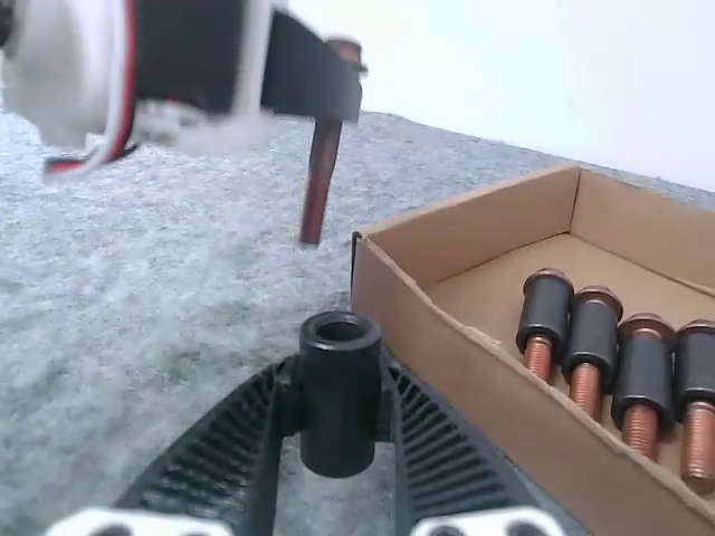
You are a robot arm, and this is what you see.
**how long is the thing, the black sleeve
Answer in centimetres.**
3.8 centimetres

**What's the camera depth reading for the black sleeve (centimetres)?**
10.7 centimetres

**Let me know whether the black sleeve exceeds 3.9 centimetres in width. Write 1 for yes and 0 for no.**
0

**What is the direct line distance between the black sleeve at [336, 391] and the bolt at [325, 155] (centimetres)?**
9.5 centimetres

